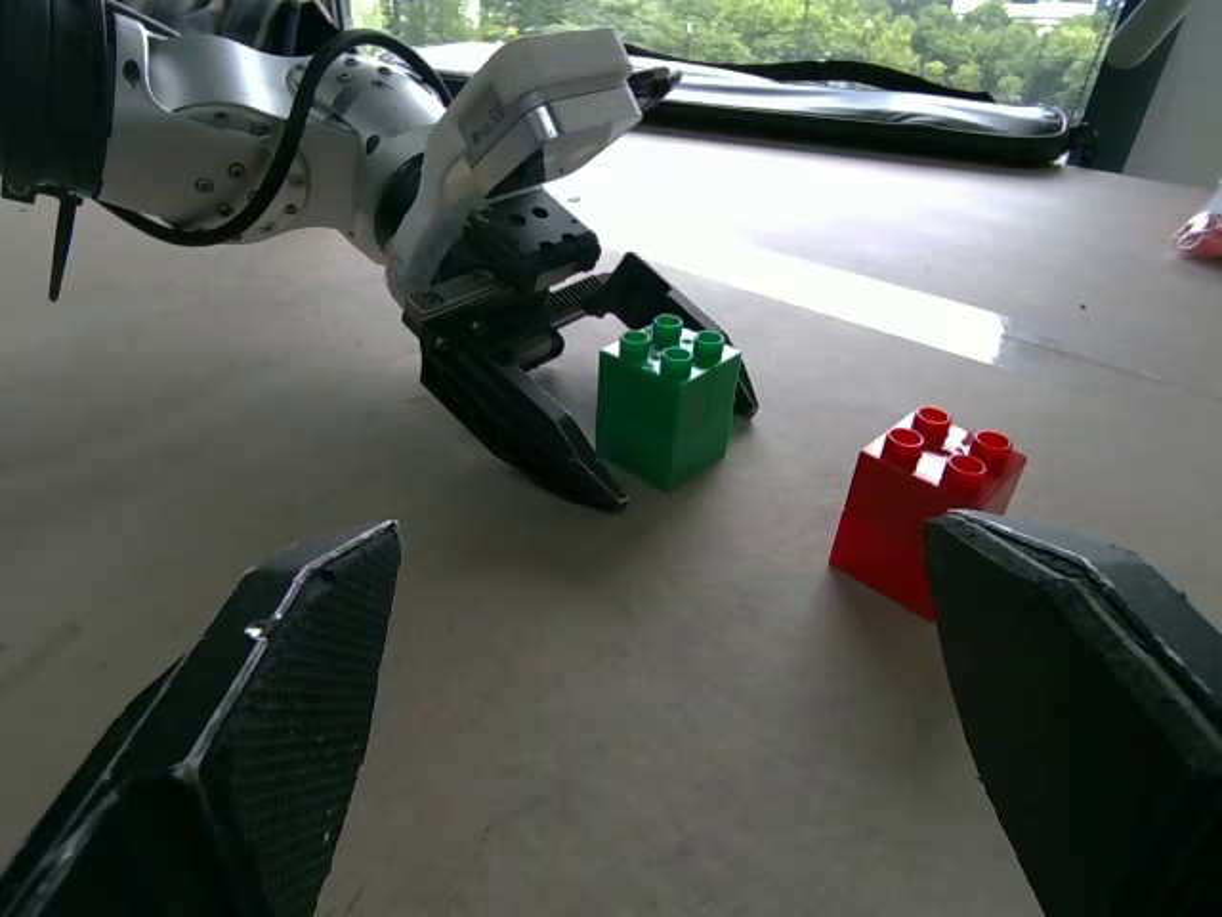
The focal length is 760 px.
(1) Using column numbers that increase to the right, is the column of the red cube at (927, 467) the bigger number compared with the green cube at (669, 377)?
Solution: Yes.
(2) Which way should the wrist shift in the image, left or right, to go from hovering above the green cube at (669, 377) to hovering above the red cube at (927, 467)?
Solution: Right.
